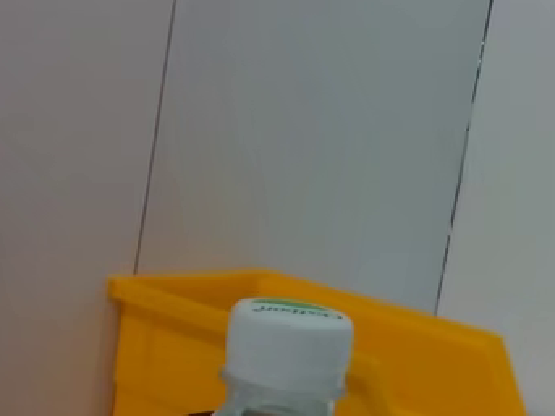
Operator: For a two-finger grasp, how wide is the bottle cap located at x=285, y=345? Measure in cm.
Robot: Side to side, the width of the bottle cap located at x=285, y=345 is about 3.1 cm.
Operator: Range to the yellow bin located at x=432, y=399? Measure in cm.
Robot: From the lens, the yellow bin located at x=432, y=399 is about 59.3 cm away.
